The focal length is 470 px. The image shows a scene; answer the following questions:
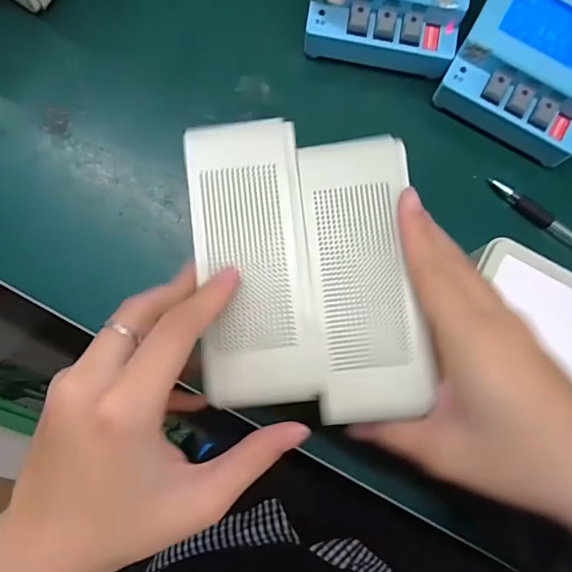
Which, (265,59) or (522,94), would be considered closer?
(522,94)

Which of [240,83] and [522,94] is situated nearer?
[522,94]

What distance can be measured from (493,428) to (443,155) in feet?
0.73

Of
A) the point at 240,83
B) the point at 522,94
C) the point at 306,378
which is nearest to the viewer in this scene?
the point at 306,378

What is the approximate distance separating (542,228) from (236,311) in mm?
239

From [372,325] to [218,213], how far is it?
0.09m

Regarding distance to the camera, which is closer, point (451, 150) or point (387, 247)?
point (387, 247)

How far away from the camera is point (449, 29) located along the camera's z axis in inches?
12.70

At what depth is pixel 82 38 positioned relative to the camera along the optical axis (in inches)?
13.74

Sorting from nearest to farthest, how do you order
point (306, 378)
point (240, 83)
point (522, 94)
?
point (306, 378) < point (522, 94) < point (240, 83)

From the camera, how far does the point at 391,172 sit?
23.1 cm

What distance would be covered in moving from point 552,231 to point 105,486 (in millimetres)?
321

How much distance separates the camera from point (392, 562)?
1.429 feet

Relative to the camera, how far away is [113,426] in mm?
172

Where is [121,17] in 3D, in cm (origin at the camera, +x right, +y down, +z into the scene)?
(-11.8, -19.2, 35.2)

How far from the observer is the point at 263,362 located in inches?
8.62

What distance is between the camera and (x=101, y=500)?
0.18 m

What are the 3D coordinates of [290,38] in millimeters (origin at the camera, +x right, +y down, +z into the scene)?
(4, -177, 346)

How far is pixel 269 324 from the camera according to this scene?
0.722 ft

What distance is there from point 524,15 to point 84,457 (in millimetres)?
358

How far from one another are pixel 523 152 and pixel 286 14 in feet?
0.64

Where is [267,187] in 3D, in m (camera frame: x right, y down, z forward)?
(-0.009, -0.047, 0.229)

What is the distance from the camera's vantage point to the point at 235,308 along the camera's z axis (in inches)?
8.69
